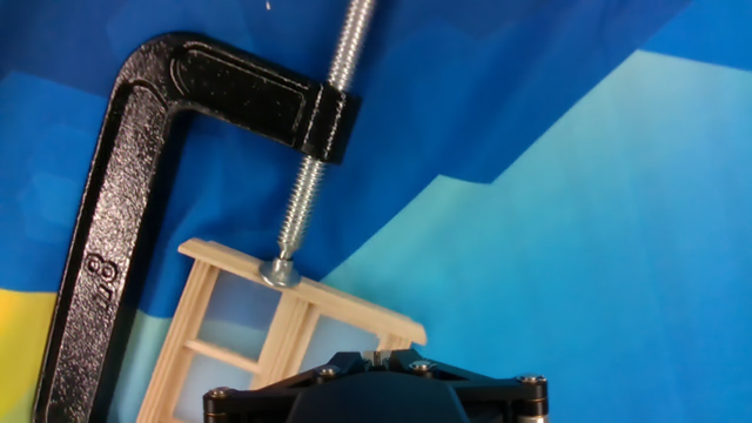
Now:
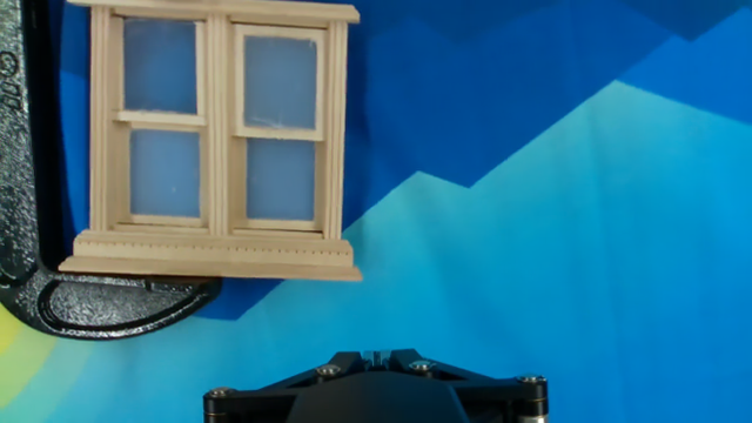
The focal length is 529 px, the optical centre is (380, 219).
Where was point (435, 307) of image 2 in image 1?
[469, 309]
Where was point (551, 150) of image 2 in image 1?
[570, 136]
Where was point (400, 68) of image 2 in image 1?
[402, 75]
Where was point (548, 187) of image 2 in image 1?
[572, 174]
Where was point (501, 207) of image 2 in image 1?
[524, 200]
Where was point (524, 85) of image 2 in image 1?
[532, 72]
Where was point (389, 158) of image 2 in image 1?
[403, 165]
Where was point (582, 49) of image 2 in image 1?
[589, 27]
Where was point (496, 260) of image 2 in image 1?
[526, 255]
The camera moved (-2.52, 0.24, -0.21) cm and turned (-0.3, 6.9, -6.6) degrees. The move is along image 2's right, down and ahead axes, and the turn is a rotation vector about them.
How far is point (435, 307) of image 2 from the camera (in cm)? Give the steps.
In image 1: (469, 309)
Lens distortion: small
With the camera's turn undone = (469, 309) rotated by (0.3, -6.9, 6.6) degrees = (394, 311)
Disparity in x = 394 - 435 = -41 px
Pixels from centre = 394 - 380 = 14 px
Depth = (focal length * move right - pixels from centre * move ahead) / disparity = (529 * (-2.52) - 14 * (-0.21)) / (-41) = (-1333.08 - (-2.94)) / (-41) = -1330.14 / (-41) = 32.4 cm
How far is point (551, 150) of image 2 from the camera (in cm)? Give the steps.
In image 1: (570, 136)
Lens distortion: small
With the camera's turn undone = (570, 136) rotated by (0.3, -6.9, 6.6) degrees = (509, 154)
Disparity in x = 509 - 551 = -42 px
Pixels from centre = 509 - 380 = 129 px
Depth = (focal length * move right - pixels from centre * move ahead) / disparity = (529 * (-2.52) - 129 * (-0.21)) / (-42) = (-1333.08 - (-27.09)) / (-42) = -1305.99 / (-42) = 31.1 cm
